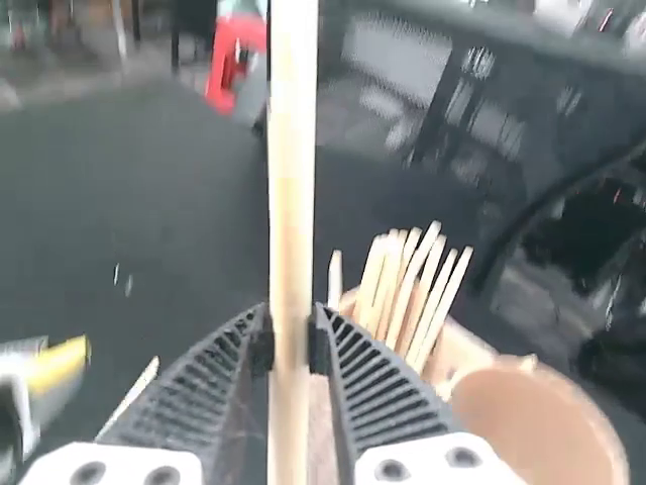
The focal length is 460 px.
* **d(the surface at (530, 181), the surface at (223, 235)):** 37.4 cm
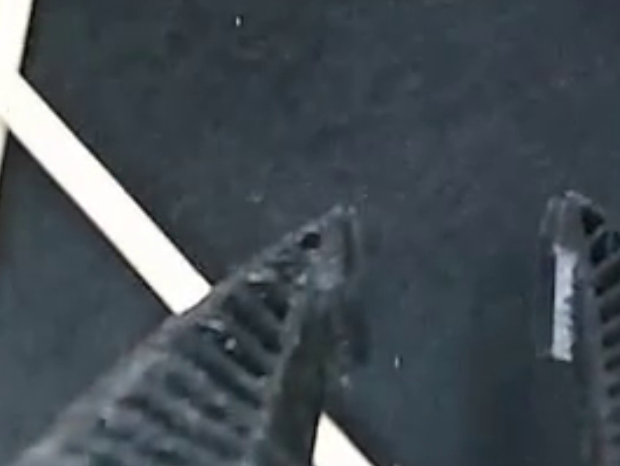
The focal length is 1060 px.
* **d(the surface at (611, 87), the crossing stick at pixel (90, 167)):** 8.0 cm
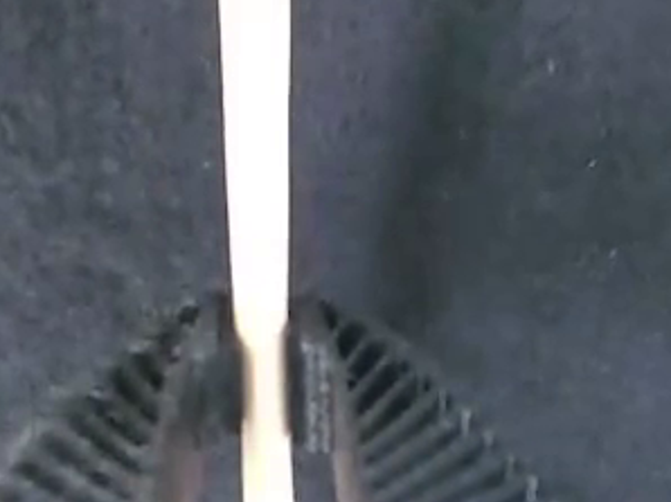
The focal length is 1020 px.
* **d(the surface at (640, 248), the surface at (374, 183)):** 4.1 cm
